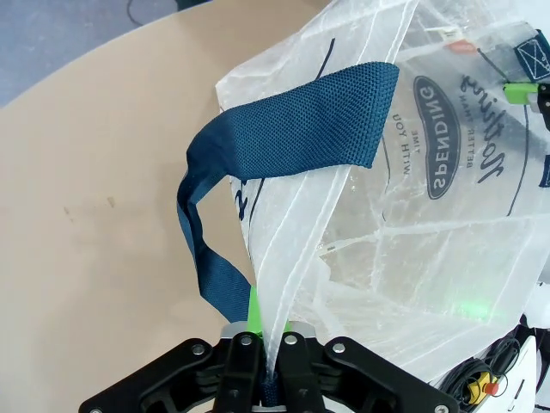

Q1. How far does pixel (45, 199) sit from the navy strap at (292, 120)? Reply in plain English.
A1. 34.5 centimeters

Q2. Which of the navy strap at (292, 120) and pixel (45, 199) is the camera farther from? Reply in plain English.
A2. Pixel (45, 199) is the farther one.

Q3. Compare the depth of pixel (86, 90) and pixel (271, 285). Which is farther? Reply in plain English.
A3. Pixel (86, 90), it's more distant.

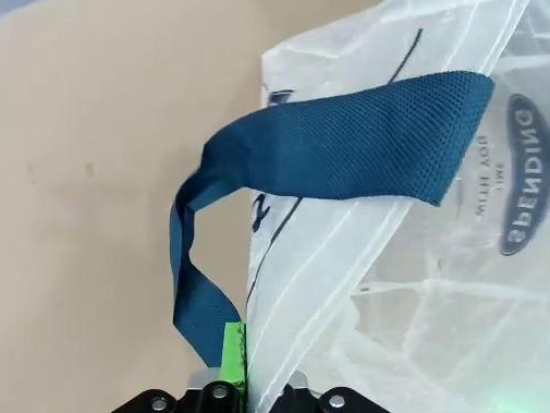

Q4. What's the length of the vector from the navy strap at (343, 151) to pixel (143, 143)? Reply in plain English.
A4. Somewhere around 28.0 centimeters.

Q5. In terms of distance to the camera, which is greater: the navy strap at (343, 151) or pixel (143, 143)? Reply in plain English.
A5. Pixel (143, 143) is further away.

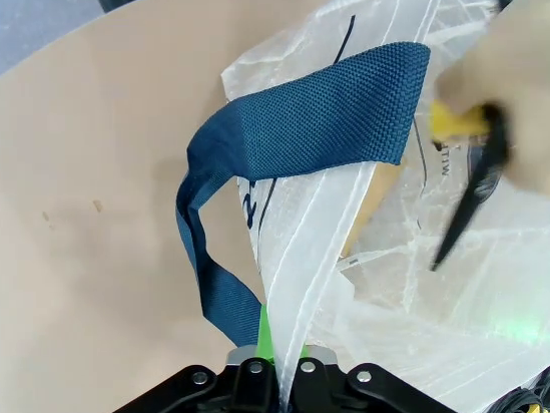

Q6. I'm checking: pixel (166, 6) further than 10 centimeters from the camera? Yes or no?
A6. Yes.

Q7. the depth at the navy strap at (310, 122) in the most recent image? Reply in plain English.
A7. About 12.7 centimeters from the camera.

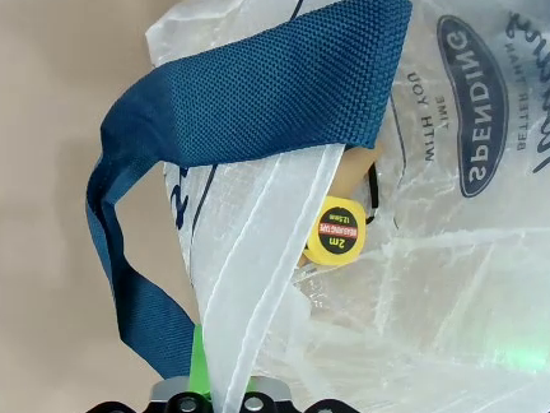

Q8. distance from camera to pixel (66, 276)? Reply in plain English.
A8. It's about 26.7 centimeters away.

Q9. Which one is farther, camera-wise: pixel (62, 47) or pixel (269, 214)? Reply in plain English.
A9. That would be pixel (62, 47).

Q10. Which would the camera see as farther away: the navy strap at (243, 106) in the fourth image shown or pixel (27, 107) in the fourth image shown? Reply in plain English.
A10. Pixel (27, 107) in the fourth image shown lies farther out.

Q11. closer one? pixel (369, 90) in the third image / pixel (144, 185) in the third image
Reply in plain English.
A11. That would be pixel (369, 90) in the third image.

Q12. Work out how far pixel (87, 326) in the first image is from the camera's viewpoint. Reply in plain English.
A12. Roughly 31.2 centimeters from the viewpoint.

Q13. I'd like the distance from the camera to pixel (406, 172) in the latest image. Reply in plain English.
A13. It's roughly 28.0 centimeters from the lens.

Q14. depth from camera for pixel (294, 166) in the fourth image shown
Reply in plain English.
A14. Roughly 11.2 centimeters.

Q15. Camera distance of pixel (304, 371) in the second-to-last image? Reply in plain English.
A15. 9.7 centimeters or so.

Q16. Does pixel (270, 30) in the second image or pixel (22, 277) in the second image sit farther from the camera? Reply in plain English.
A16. That would be pixel (270, 30) in the second image.

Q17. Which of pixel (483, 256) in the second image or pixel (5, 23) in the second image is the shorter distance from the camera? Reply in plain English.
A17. The closer one is pixel (483, 256) in the second image.

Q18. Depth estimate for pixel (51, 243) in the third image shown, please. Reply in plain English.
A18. It's about 24.8 centimeters away.

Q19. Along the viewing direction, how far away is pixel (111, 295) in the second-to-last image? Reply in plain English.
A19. Its depth is about 26.2 centimeters.

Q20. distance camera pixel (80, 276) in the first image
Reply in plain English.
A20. About 31.1 centimeters from the camera.

